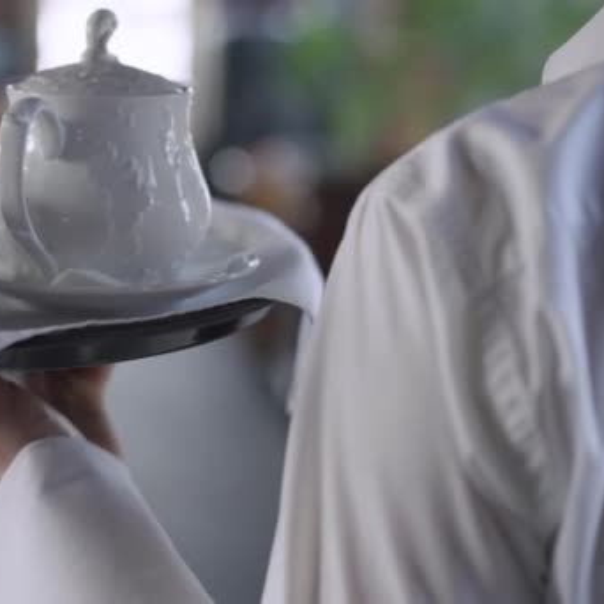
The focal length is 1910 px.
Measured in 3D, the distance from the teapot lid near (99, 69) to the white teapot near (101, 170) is 2.0 inches.
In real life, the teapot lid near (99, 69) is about 3.1 inches long.
